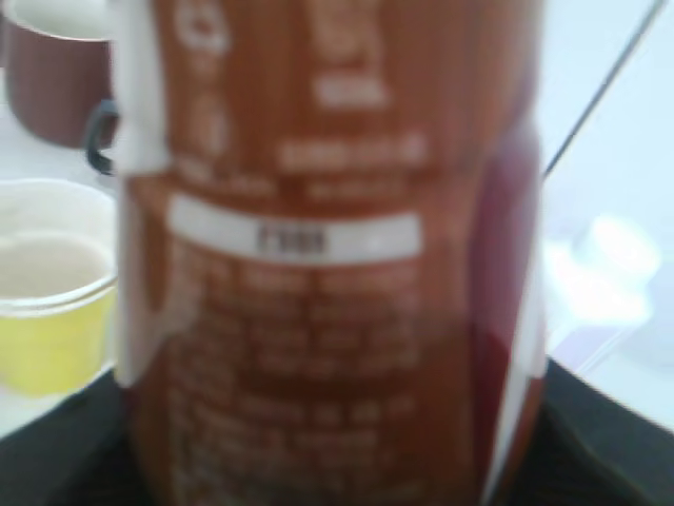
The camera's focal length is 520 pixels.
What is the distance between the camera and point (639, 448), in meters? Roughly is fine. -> roughly 0.07 meters
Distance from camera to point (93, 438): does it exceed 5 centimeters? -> yes
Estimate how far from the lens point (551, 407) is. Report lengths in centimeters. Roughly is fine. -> roughly 7 centimeters
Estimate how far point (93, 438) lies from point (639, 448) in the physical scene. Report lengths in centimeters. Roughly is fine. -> roughly 7 centimeters
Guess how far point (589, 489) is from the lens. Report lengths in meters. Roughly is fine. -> roughly 0.06 meters
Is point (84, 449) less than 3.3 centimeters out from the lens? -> no
